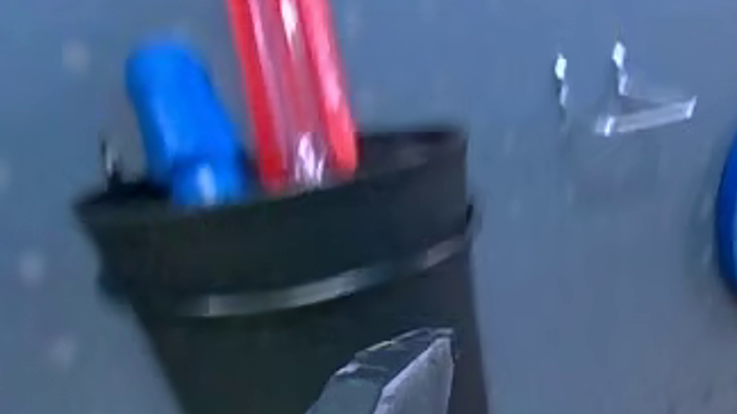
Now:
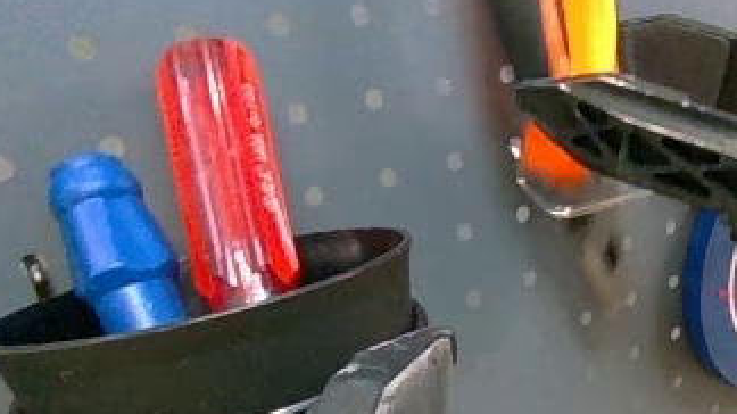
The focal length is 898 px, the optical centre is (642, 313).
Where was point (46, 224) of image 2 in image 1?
[122, 107]
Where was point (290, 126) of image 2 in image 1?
[346, 28]
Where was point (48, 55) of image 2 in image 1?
out of view
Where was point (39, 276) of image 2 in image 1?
[111, 161]
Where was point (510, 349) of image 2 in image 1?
[548, 261]
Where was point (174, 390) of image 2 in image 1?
[253, 254]
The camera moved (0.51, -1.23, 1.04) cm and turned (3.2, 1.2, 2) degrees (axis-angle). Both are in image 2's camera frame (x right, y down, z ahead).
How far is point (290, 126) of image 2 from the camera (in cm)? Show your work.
Match in image 1: (346, 28)
Lens distortion: small
Without the rotation = (346, 28) rotated by (-3.2, -1.2, -2) degrees = (321, 91)
Shift in y = 91 - 126 = -35 px
Pixels from centre = 91 - 313 = -222 px
Depth = (focal length * move down - pixels from centre * move ahead) / shift = (898 * (-1.23) - (-222) * 1.04) / (-35) = (-1104.54 - (-230.88)) / (-35) = -873.66 / (-35) = 25.0 cm
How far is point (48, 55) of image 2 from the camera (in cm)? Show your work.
Match in image 1: out of view, so can't triangulate
Depth ~ 21.0 cm
